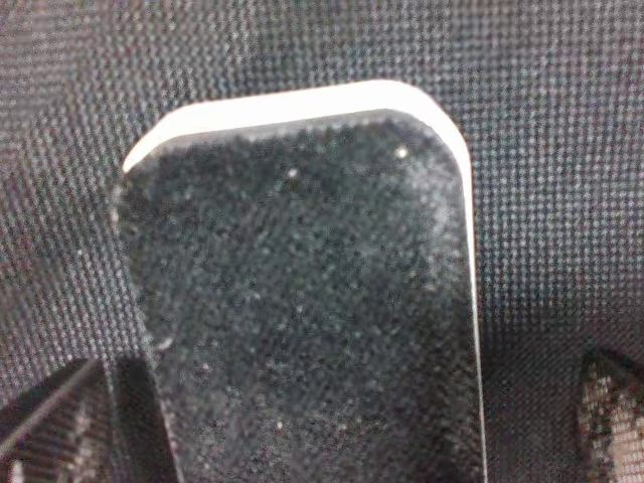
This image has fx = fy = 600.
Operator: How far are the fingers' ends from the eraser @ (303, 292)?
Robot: 34 mm
